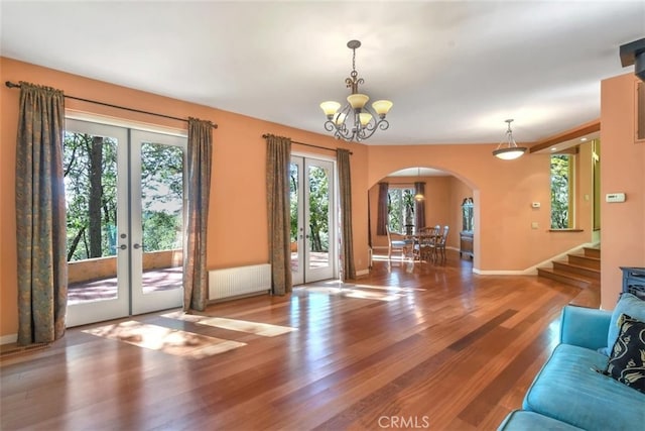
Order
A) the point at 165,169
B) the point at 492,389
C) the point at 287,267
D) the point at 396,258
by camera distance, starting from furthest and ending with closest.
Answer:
the point at 396,258 → the point at 287,267 → the point at 165,169 → the point at 492,389

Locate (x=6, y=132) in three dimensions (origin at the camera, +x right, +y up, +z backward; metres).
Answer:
(-3.34, 0.87, -3.20)

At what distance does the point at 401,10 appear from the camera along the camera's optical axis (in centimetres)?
241

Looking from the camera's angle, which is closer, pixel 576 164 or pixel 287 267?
pixel 287 267

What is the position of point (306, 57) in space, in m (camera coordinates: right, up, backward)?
(-0.16, 1.63, -3.13)

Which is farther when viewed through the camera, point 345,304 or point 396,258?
point 396,258

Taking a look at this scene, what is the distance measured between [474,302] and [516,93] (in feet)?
10.3

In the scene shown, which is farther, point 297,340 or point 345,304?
point 345,304

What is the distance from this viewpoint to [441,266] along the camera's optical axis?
8242 mm

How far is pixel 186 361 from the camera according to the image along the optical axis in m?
2.87

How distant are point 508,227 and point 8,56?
874 centimetres

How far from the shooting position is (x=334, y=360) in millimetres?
2908

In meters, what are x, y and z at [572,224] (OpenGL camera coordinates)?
(5.99, -0.22, -7.25)

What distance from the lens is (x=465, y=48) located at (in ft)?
9.80

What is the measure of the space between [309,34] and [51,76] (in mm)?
3050

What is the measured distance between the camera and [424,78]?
12.0 ft

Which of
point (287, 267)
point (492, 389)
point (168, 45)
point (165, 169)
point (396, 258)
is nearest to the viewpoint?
point (492, 389)

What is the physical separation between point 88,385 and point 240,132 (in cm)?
383

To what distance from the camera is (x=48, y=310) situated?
328 centimetres

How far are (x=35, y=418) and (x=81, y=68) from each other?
3423 mm

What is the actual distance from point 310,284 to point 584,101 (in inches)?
212

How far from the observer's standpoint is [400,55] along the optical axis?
10.2 ft

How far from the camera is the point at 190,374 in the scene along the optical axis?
104 inches
